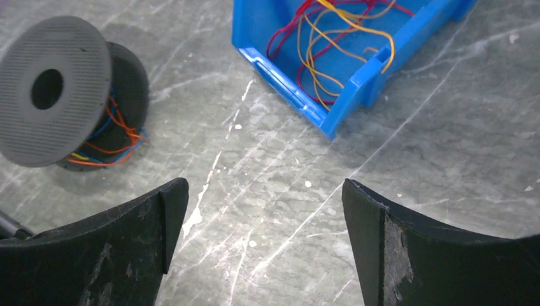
**Question:** Sweeping right in the camera image, does the gripper travel toward or away from the spool?
1. toward 2. away from
**Answer:** 2

**Question:** Would lifting the spool straight up in the picture leave it on the right side of the image?
1. yes 2. no
**Answer:** 2

